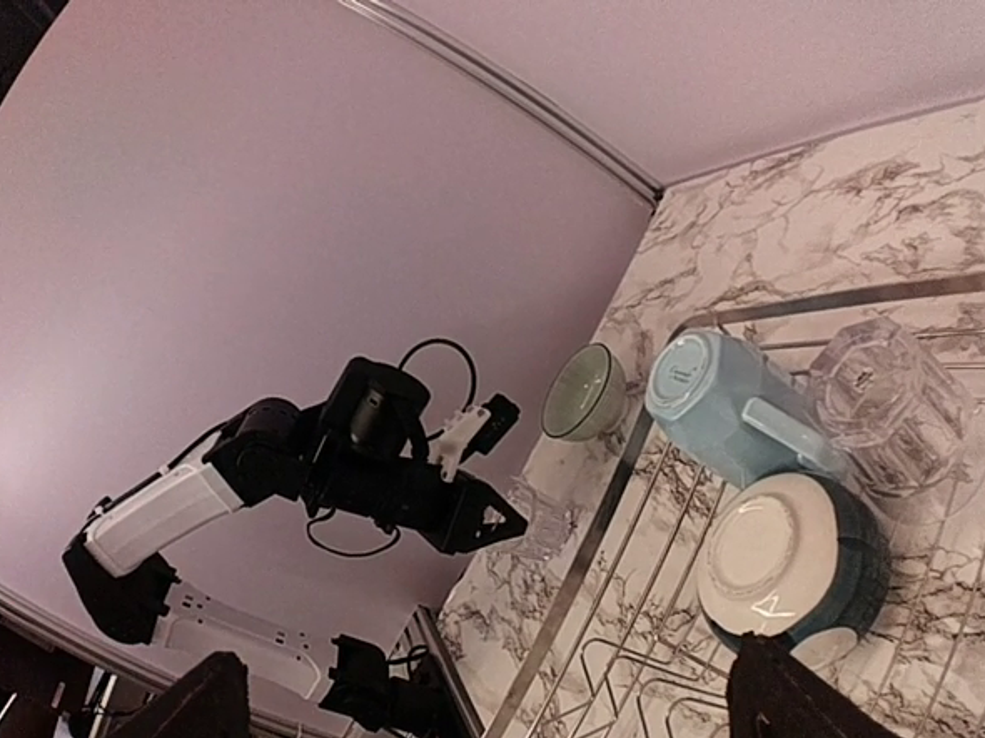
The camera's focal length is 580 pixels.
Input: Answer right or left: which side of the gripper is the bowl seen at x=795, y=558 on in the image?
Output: right
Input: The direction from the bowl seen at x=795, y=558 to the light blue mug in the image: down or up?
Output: up
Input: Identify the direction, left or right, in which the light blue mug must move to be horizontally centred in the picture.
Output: left
